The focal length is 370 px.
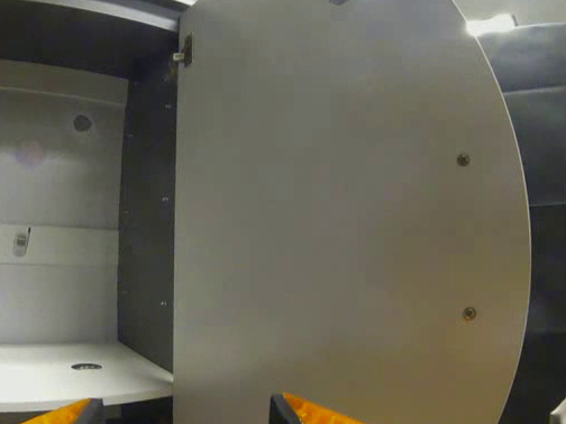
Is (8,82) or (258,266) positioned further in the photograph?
(8,82)

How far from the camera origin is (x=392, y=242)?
241mm

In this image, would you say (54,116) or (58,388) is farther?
(54,116)

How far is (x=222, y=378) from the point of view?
335mm

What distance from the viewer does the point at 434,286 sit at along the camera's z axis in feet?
0.71

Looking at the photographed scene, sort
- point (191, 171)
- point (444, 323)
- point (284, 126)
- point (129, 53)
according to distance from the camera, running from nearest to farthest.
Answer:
1. point (444, 323)
2. point (284, 126)
3. point (191, 171)
4. point (129, 53)

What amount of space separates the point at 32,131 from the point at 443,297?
2.231 feet

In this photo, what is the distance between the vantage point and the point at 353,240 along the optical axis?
26.2 centimetres

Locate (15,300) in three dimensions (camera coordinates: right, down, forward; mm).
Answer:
(-444, 171, 465)

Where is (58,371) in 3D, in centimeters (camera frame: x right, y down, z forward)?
(-29.3, 25.3, 37.4)

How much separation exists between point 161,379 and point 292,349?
234 millimetres

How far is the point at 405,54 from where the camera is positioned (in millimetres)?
236

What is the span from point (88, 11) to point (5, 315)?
1.900 ft

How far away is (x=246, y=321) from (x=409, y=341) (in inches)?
6.37

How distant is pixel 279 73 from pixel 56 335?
59.7 cm

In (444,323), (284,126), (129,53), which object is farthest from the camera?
(129,53)

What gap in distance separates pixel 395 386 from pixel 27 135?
0.69 meters

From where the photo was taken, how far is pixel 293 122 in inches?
12.24

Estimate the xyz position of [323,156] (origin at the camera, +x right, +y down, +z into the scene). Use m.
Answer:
(0.035, -0.050, 0.288)

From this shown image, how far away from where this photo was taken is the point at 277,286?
0.30 m

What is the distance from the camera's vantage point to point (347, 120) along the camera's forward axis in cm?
27.3

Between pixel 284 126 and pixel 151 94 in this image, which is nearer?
pixel 284 126

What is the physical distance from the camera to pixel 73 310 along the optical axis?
541 millimetres
